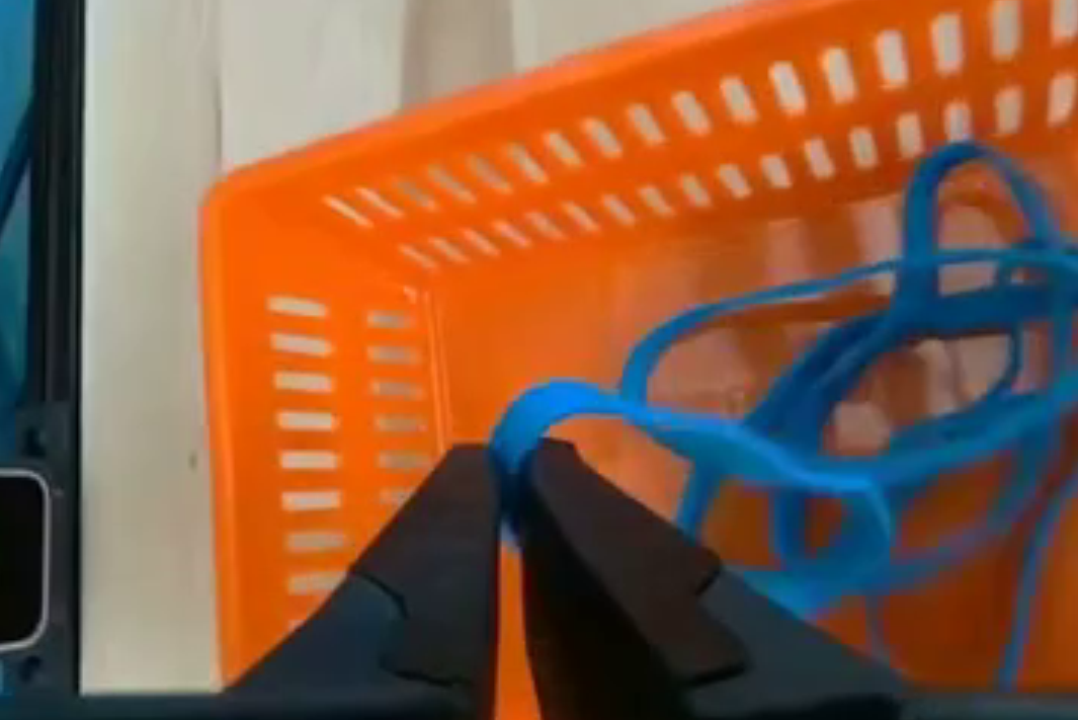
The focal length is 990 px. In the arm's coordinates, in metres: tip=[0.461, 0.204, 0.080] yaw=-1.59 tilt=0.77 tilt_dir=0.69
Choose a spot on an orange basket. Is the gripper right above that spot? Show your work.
Orange basket: pixel (447, 259)
Spot straight below the gripper: (712, 495)
Gap right in the image ≈ -0.048 m
Gap up in the image ≈ 0.046 m
Image right, in the arm's axes = (cos(yaw), sin(yaw)) = (cos(-1.59), sin(-1.59)) = (-0.019, -1.000)
Image up, in the arm's axes = (-sin(yaw), cos(yaw)) = (1.000, -0.019)
Move = gap right × image right + gap up × image up = -0.048 × (-0.019, -1.000) + 0.046 × (1.000, -0.019) = (0.047, 0.047) m
Goal = tip + move = (0.461, 0.204) + (0.047, 0.047) = (0.508, 0.251) m
Distance to move = √(0.047² + 0.047²) = 0.066 m
Lined up (within 0.02 m)? 0.066 ≥ 0.02, so no
